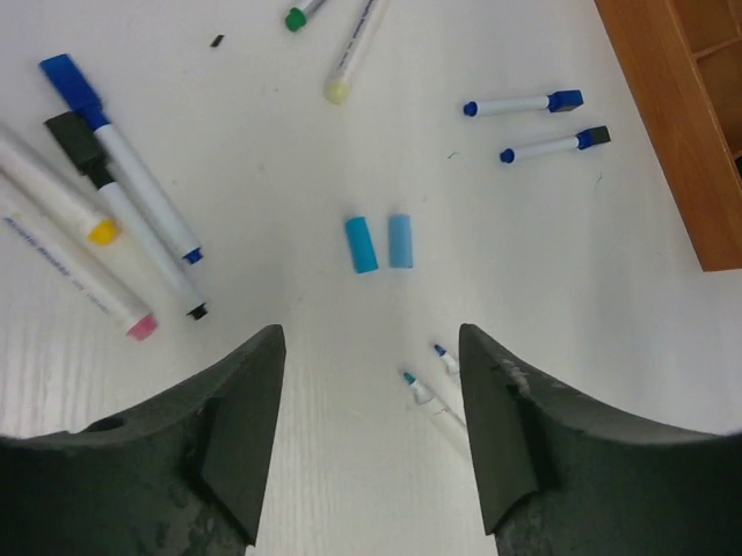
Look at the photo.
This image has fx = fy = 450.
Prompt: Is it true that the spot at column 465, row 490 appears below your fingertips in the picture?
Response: yes

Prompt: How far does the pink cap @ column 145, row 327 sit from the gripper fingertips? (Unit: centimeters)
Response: 11.1

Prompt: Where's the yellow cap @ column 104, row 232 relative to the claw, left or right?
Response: left

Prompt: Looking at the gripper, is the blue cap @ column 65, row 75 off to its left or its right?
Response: left

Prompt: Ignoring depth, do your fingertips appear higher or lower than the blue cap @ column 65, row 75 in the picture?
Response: lower

